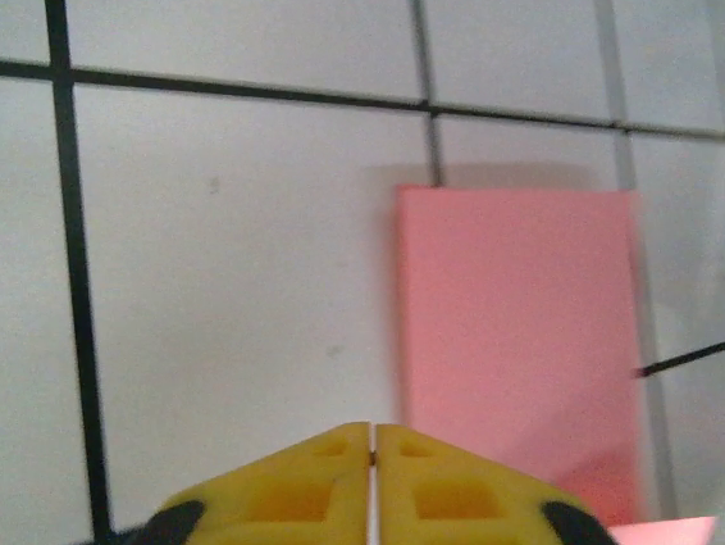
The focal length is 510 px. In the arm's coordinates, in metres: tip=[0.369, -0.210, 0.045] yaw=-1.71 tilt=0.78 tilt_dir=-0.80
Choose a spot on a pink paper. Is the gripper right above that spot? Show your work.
Pink paper: pixel (521, 355)
Going straight down, the gripper lands at: (289, 416)
Offset right in the picture ≈ 0.077 m
Offset up in the picture ≈ 0.014 m
Picture right, in the arm's axes = (cos(yaw), sin(yaw)) = (cos(-1.71), sin(-1.71)) = (-0.139, -0.990)
Picture up, in the arm's axes = (-sin(yaw), cos(yaw)) = (0.990, -0.139)
Move = offset right × picture right + offset up × picture up = 0.077 × (-0.139, -0.990) + 0.014 × (0.990, -0.139) = (0.003, -0.078) m
Target = tip + move = (0.369, -0.210) + (0.003, -0.078) = (0.372, -0.288) m
Length of the move = √(0.003² + (-0.078)²) = 0.078 m
Lined up (within 0.02 m)? 0.078 ≥ 0.02, so no
